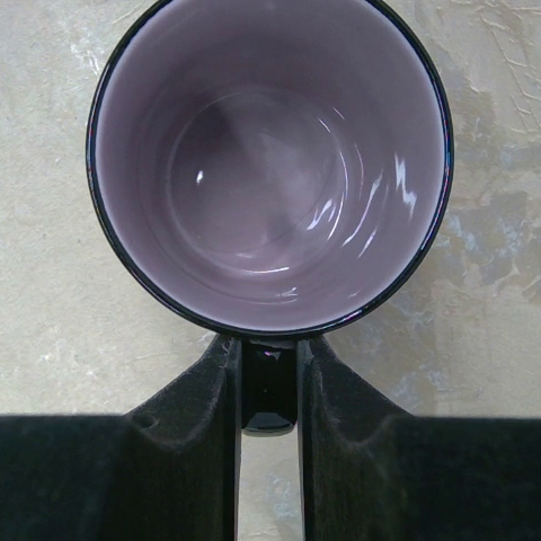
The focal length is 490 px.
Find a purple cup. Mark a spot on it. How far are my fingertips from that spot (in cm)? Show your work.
Where the fingertips would meet: at (270, 328), depth ~ 15.0 cm
Purple cup: at (272, 134), depth ~ 15.5 cm
Forward = object depth - fingertip depth = 15.5 - 15.0 = 0.5 cm
Right of the fingertips ~ 0.0 cm
Down from the fingertips ~ -6.1 cm
Total distance = sqrt(forward**2 + right**2 + down**2) = sqrt(0.5**2 + 0.0**2 + (-6.1)**2) = 6.1 cm
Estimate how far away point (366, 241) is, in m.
0.138
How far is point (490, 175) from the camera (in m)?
0.219
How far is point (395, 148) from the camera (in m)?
0.132
